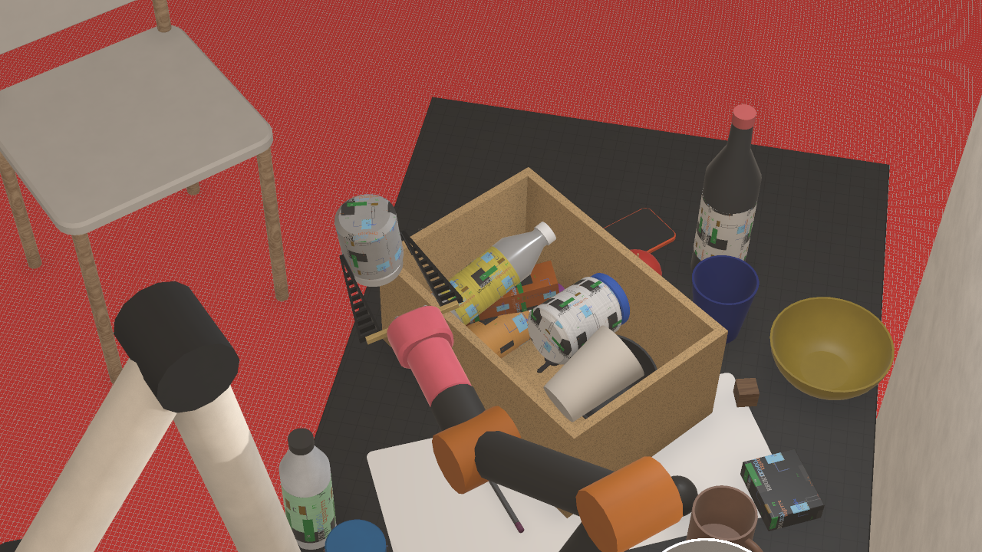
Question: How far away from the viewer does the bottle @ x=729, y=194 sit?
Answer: 2.12 meters

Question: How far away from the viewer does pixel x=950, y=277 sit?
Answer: 2.33 meters

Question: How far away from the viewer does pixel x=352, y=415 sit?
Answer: 2.10 meters

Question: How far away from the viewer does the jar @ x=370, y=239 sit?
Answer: 1.81 meters

